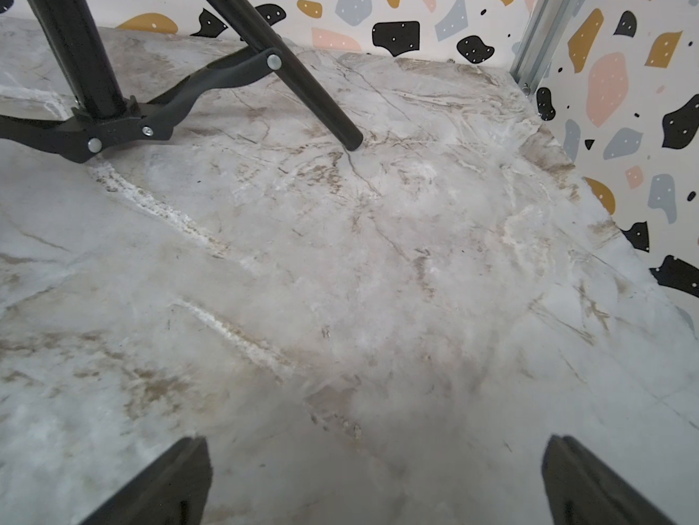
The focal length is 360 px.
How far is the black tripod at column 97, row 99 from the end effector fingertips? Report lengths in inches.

9.2

